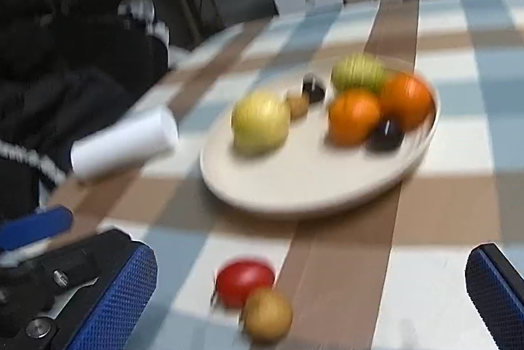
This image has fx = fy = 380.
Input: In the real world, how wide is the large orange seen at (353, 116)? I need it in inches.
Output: 1.6 in.
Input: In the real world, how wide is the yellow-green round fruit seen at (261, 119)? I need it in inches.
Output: 1.9 in.
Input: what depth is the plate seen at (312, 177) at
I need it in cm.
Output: 28.3 cm.
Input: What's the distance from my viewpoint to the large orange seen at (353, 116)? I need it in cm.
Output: 28.0 cm.
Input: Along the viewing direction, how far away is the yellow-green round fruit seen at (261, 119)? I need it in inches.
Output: 11.7 in.
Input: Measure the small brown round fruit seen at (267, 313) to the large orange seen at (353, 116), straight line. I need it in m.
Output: 0.158 m.
